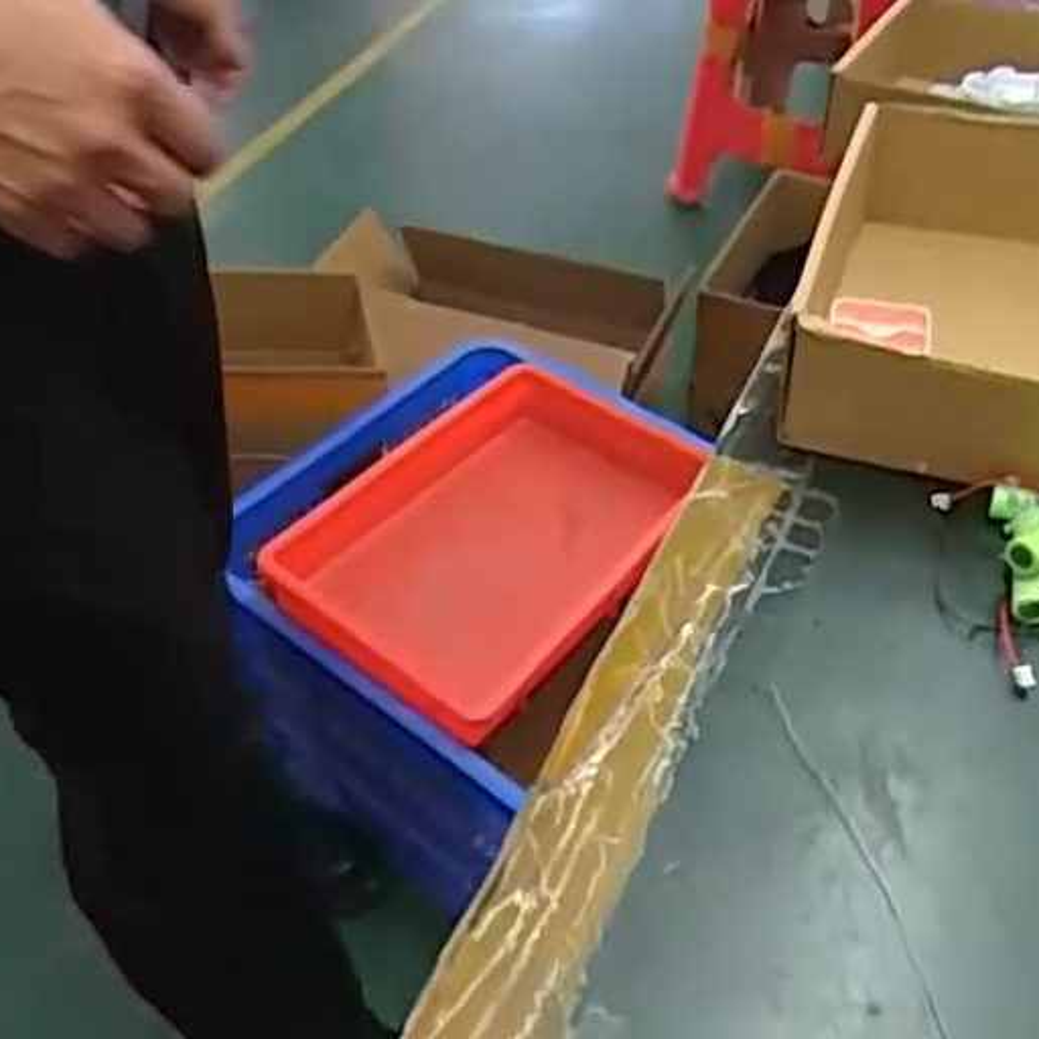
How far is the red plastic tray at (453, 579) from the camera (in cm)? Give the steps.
Edge pixels: (609, 398), (351, 662)
True size ≈ 32.5 cm
Size in pixels = √((609 - 351)² + (662 - 398)²) = 369 px
Focal length ≈ 1190 px
Depth = focal length × true size / size in pixels = 1190 × 32.5 / 369 = 104.8 cm
